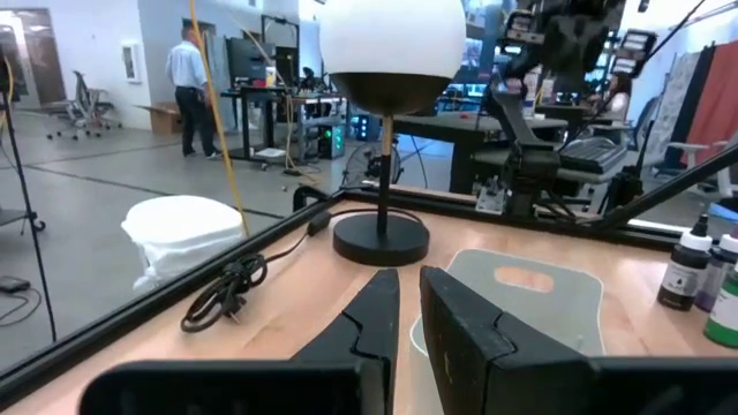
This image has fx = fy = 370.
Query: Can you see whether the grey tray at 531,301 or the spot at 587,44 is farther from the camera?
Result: The spot at 587,44
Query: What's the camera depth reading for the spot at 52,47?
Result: About 4.87 m
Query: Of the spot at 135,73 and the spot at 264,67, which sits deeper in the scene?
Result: The spot at 135,73
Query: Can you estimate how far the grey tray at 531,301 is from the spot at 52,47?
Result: About 6.66 m
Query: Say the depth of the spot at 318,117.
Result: About 4.54 m
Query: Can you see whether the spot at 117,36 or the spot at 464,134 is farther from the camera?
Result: The spot at 117,36
